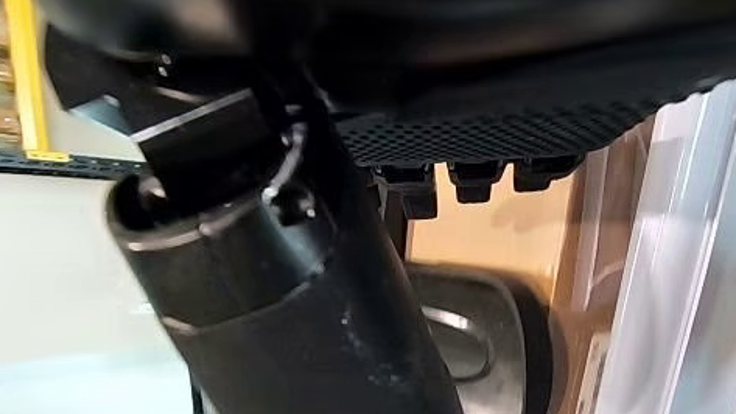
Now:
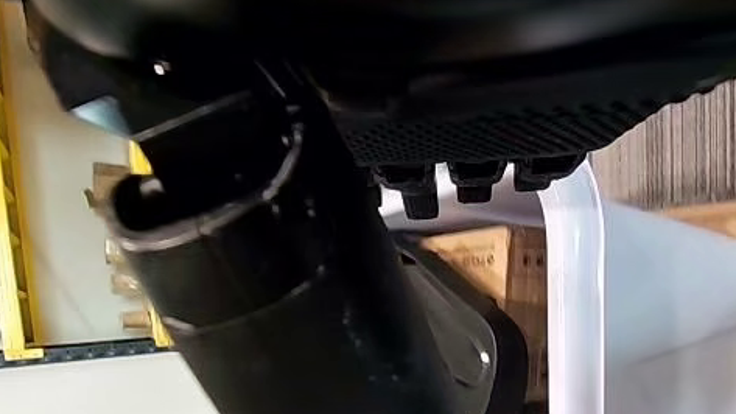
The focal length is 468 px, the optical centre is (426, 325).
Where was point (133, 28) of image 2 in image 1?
on the gripper
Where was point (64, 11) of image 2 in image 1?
on the gripper
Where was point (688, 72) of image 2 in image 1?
on the gripper
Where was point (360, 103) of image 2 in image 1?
on the gripper
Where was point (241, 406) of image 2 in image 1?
on the gripper
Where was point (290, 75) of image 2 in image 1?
on the gripper
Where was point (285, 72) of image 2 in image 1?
on the gripper
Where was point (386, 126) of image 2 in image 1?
on the gripper
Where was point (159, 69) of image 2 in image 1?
on the gripper
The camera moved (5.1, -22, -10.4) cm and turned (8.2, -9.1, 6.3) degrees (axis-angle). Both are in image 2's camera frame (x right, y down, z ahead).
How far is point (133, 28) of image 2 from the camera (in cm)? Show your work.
Match in image 1: it moves with the camera, so can't triangulate
Depth by eye: about 4.8 cm
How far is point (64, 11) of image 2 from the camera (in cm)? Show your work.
Match in image 1: it moves with the camera, so can't triangulate
Depth by eye: about 4.6 cm
